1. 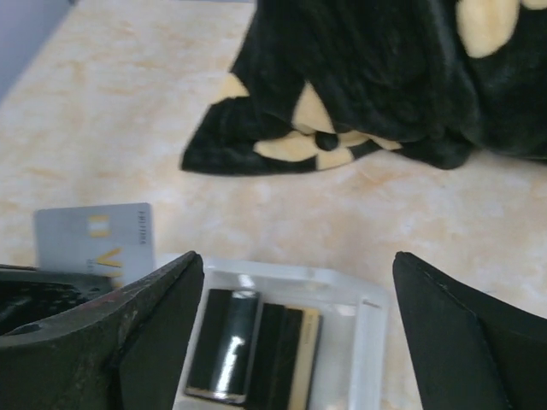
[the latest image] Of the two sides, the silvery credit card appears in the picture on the left.
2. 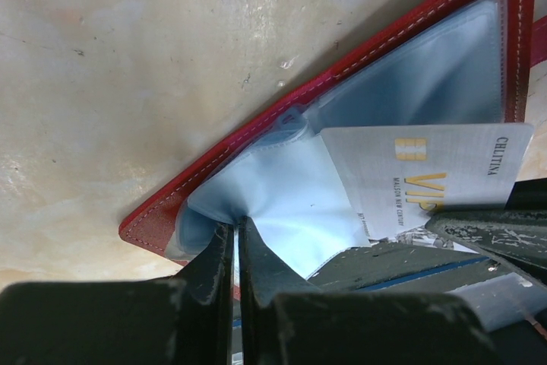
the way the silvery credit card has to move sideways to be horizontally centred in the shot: left.
